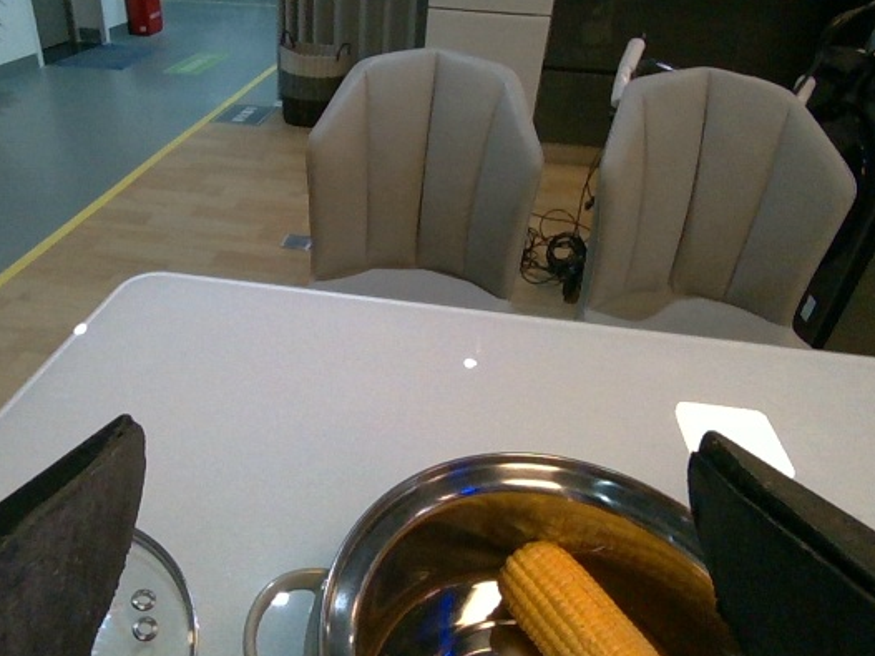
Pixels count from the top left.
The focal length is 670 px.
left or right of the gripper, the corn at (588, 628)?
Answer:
Relative to the gripper, the corn at (588, 628) is on the right.
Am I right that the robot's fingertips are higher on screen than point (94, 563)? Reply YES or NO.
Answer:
YES.
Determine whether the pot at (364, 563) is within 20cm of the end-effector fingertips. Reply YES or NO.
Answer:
NO.
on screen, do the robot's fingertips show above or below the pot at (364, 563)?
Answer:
In the picture, the robot's fingertips are above the pot at (364, 563).
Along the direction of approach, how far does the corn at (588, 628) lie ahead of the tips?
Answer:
The along-axis distance from the fingertips to the corn at (588, 628) works out to 5.8in.
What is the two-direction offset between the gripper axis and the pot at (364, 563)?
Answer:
Aligning the claw with the pot at (364, 563) in the gripper's frame takes 0.1in left and 8.7in down.
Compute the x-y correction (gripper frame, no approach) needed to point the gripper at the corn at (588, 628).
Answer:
The sideways and vertical offset from the gripper's axis to the corn at (588, 628) is 4.8in right and 10.4in down.
